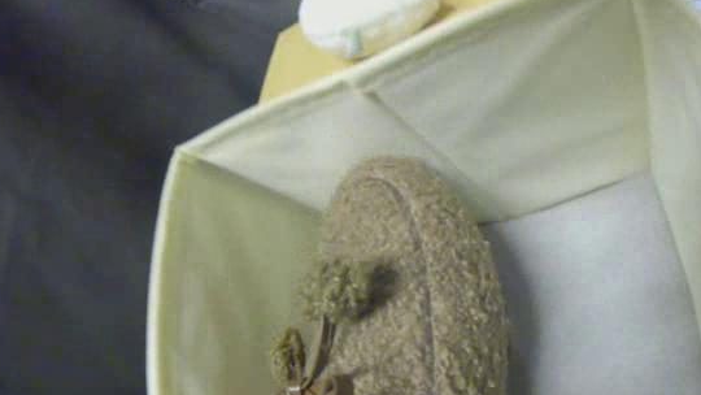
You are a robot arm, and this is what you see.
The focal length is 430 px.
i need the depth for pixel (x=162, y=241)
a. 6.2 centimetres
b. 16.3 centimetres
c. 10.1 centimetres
b. 16.3 centimetres
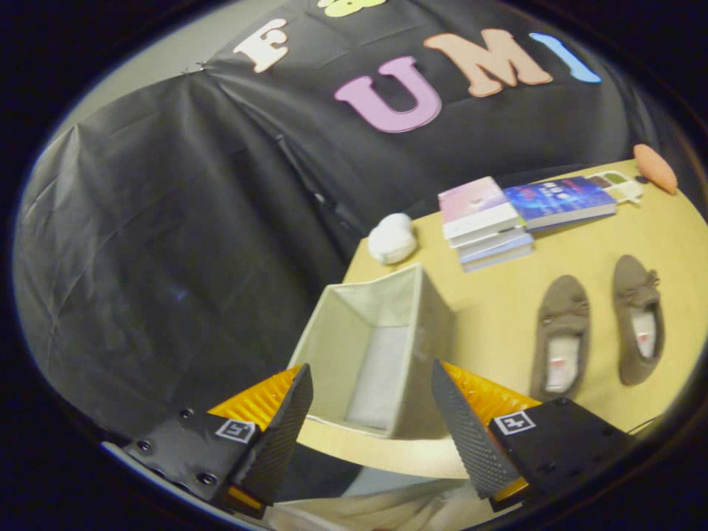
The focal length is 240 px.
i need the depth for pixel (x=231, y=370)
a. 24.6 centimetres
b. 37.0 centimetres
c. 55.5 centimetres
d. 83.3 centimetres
c. 55.5 centimetres
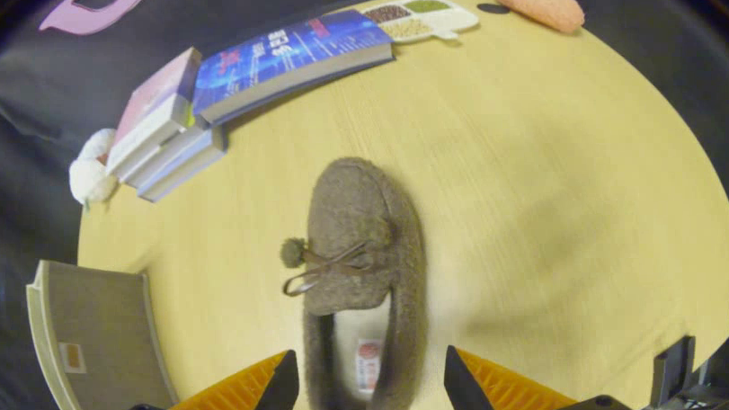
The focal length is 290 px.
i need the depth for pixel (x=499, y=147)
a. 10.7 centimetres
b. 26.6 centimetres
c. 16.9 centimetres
b. 26.6 centimetres
